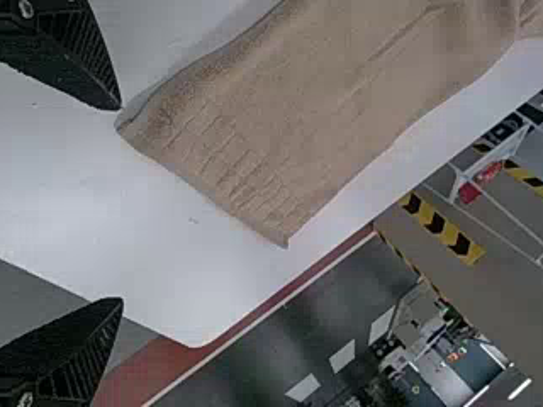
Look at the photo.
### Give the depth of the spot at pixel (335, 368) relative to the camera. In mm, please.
I'd estimate 7153 millimeters.

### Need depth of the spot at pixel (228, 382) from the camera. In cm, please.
The depth is 376.9 centimeters.

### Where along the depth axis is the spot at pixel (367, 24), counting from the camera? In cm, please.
35.3 centimeters.

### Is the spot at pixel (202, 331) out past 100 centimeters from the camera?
no

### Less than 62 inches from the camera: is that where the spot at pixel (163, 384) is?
no

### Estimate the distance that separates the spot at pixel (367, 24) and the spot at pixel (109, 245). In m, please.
0.327 meters

